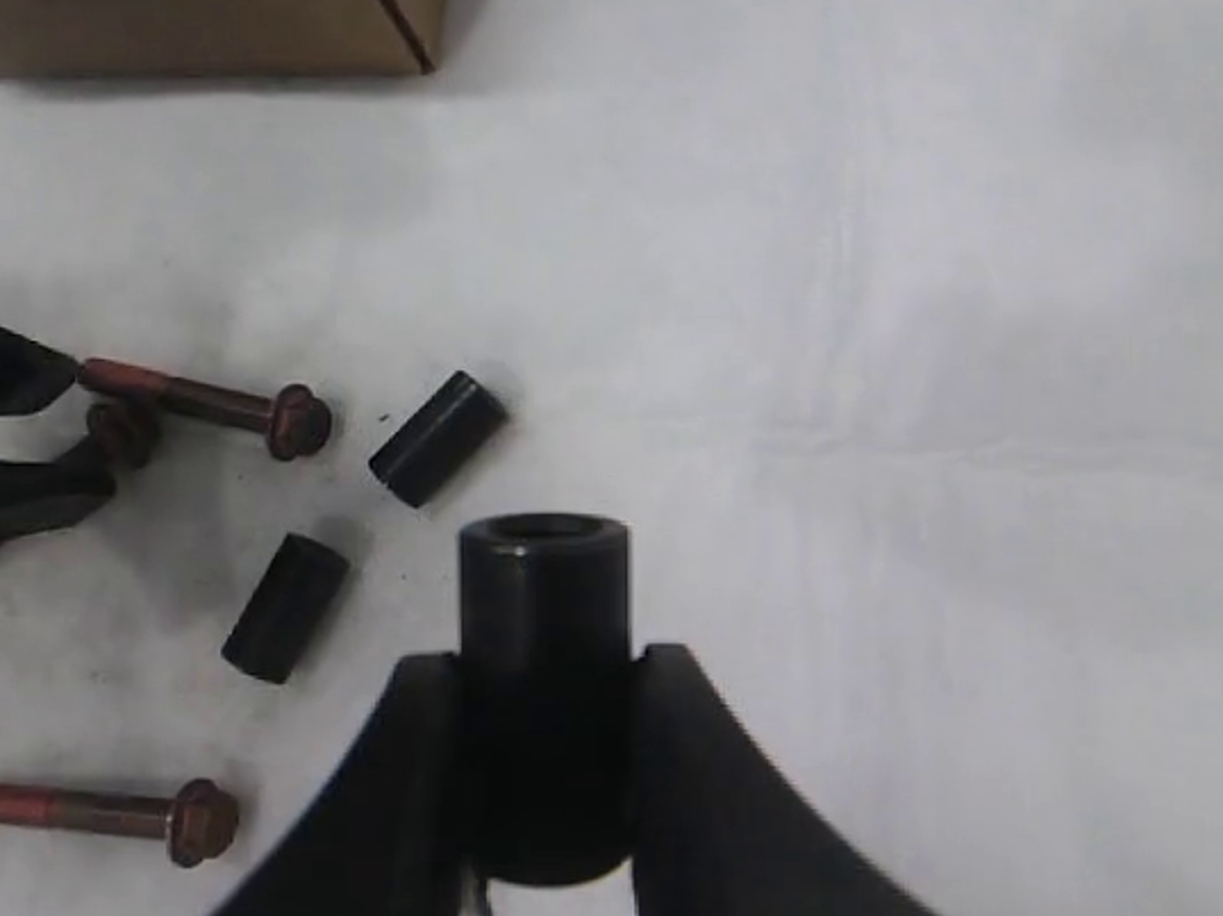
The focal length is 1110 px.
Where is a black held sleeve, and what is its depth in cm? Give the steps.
Position in the image: (546, 673)
Edges: (546, 514), (546, 885)
Apparent size = 885 - 514 = 371 px
Real size ≈ 3.6 cm
Distance = focal length × real size / apparent size = 1110 × 3.6 / 371 = 10.8 cm
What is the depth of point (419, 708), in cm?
10.0
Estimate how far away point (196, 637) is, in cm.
28.3
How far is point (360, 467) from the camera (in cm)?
28.4
